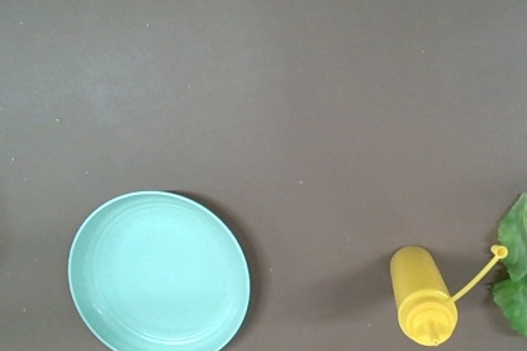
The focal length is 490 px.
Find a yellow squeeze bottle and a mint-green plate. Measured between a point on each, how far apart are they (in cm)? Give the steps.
Yellow squeeze bottle: at (426, 306), depth ≈ 38.5 cm
Mint-green plate: at (158, 268), depth ≈ 53.9 cm
Gap in the image plane ≈ 26.3 cm
Depth gap = 53.9 − 38.5 = 15.4 cm
Distance = √(gap in the image plane² + depth gap²) = √(26.3² + 15.4²) = 30.5 cm
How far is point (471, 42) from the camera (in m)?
0.475
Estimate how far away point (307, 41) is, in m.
0.483
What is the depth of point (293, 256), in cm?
53.4
